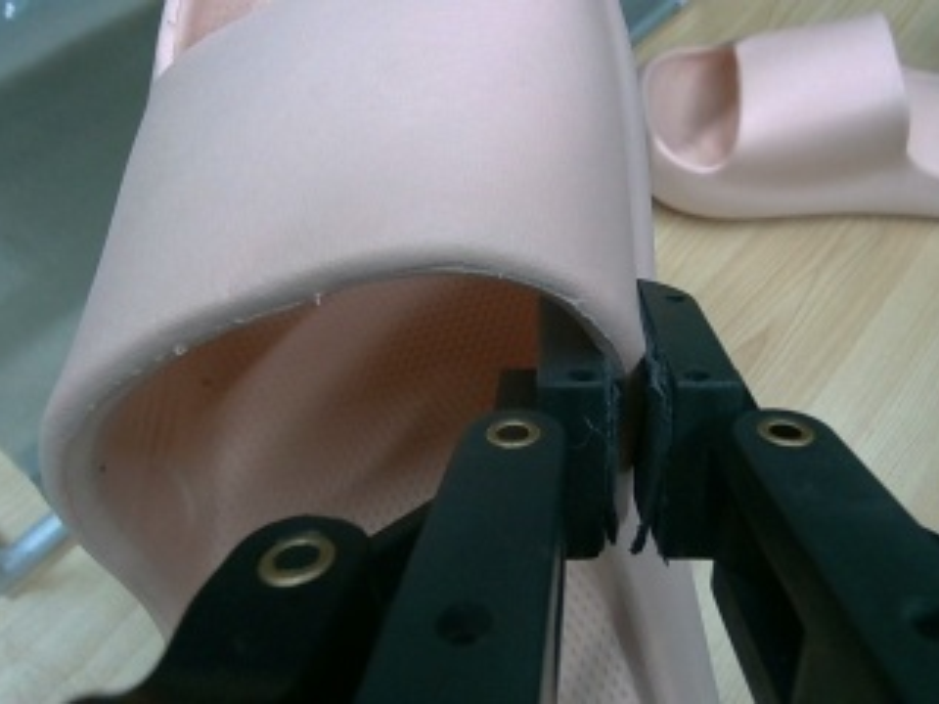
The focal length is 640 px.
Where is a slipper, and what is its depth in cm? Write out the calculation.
Pixel: (385, 183)
Opposite edges: (83, 316), (638, 316)
Size in pixels = 638 - 83 = 555 px
Physical size ≈ 8.1 cm
Depth = focal length × physical size / size in pixels = 640 × 8.1 / 555 = 9.3 cm
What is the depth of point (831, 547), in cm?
5.8
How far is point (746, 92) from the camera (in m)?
0.314
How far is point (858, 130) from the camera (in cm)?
31.3
